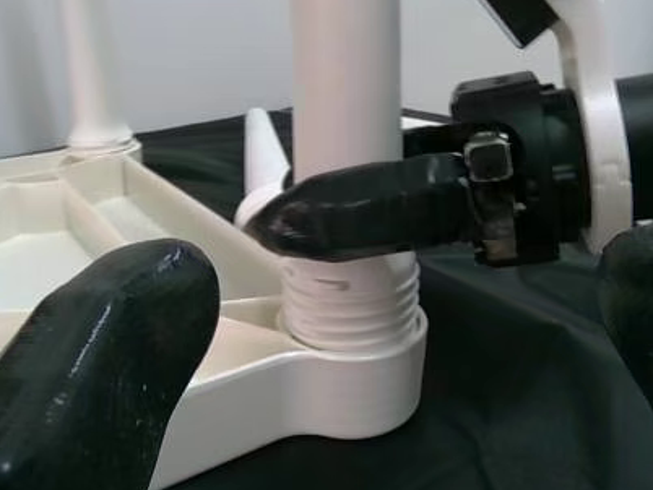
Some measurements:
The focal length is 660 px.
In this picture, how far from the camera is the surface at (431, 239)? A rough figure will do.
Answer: 19 cm
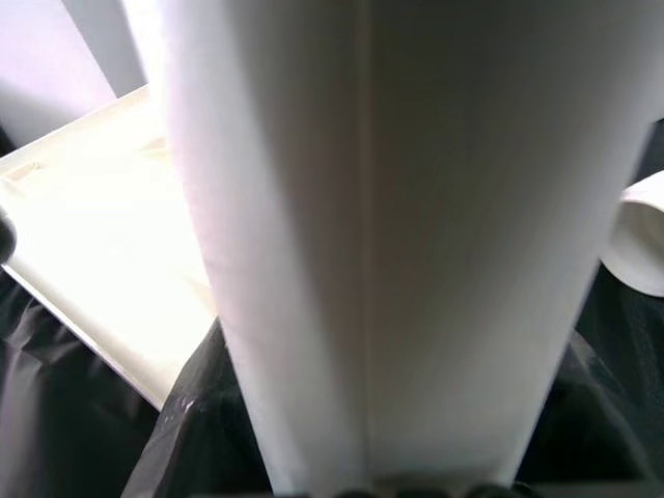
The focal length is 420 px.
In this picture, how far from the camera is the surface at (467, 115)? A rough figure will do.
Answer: 4 cm
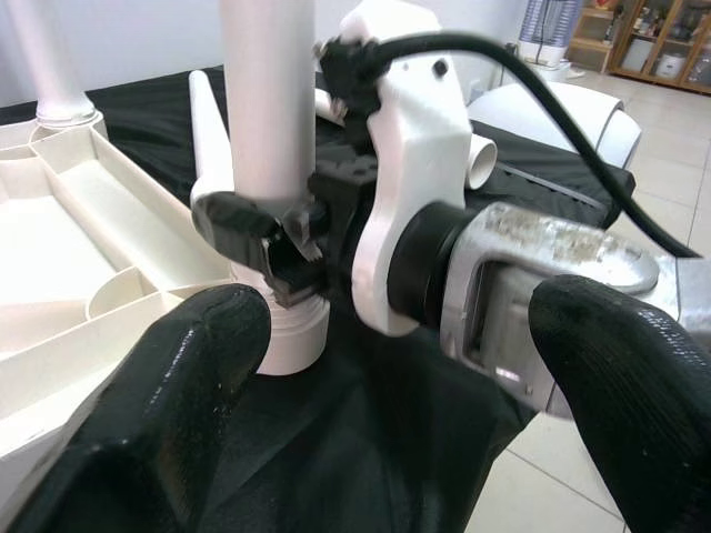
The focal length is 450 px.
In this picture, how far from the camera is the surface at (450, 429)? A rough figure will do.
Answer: 21 cm
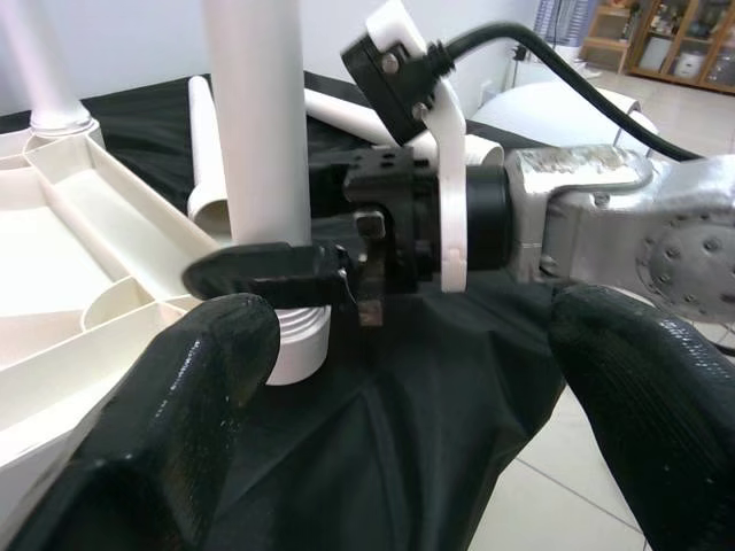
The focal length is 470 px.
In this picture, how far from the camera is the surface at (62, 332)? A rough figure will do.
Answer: 22 cm
